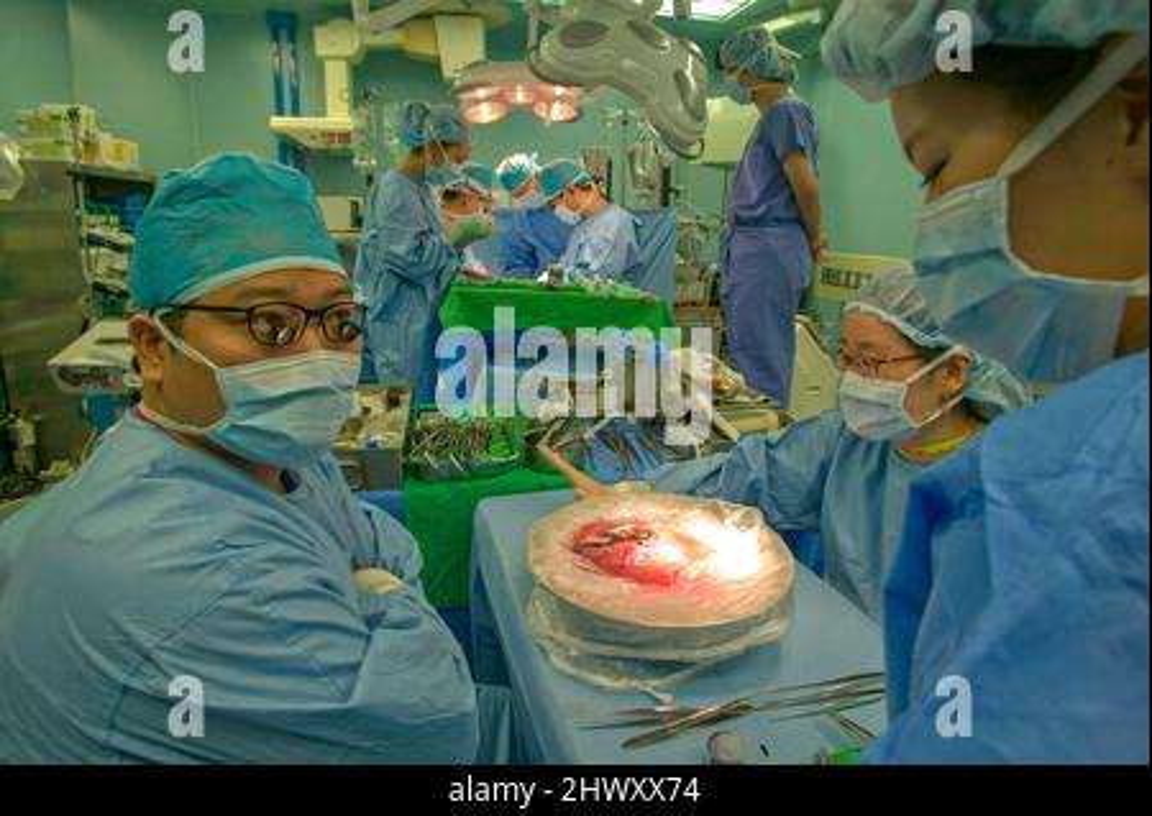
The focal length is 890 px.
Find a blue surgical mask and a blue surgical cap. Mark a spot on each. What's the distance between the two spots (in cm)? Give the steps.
Blue surgical mask: pixel (275, 405), depth ≈ 79.6 cm
Blue surgical cap: pixel (226, 231), depth ≈ 78.2 cm
Difference in the image plane ≈ 15.8 cm
Depth difference = 79.6 − 78.2 = 1.4 cm
Distance = √(difference in the image plane² + depth difference²) = √(15.8² + 1.4²) = 15.9 cm
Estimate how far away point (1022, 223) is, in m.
0.52
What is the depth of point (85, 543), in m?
0.66
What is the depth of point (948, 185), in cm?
54.7
